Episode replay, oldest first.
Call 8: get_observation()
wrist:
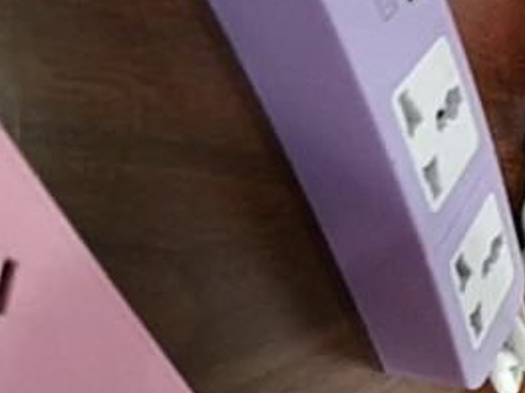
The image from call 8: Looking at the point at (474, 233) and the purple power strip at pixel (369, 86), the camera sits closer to the purple power strip at pixel (369, 86).
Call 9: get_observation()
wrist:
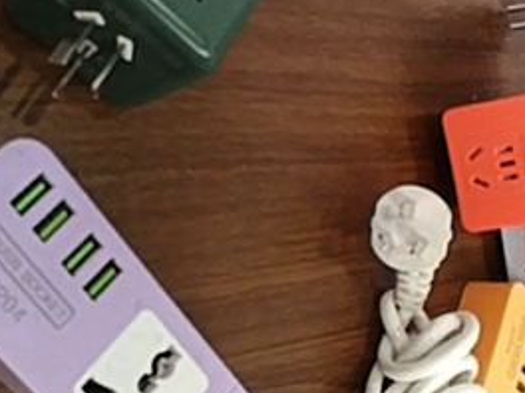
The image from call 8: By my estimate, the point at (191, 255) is fourteen centimetres from the camera.
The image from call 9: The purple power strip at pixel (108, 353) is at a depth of eighteen centimetres.
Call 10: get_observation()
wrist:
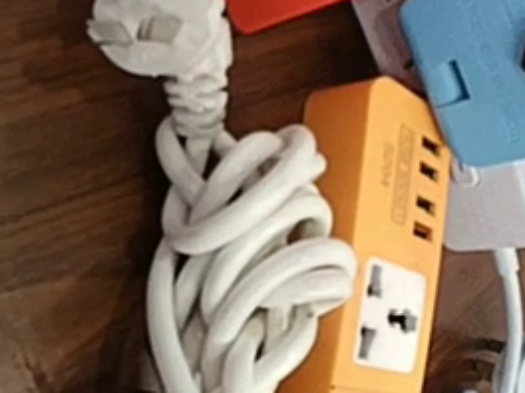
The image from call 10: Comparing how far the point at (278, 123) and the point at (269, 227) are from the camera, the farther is the point at (278, 123).
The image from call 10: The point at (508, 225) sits twenty-five centimetres from the camera.
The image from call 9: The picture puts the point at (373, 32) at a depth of thirty-two centimetres.
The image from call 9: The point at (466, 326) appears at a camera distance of twenty-eight centimetres.
